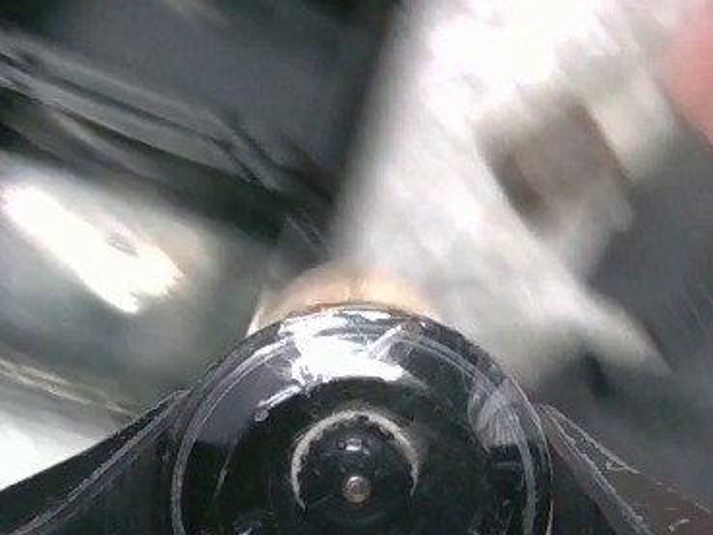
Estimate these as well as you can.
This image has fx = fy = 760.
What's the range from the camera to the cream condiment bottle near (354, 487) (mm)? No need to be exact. 120 mm.
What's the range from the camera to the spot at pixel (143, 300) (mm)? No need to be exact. 363 mm.
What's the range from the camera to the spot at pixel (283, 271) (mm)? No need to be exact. 367 mm.
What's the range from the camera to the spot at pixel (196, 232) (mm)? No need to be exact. 373 mm.
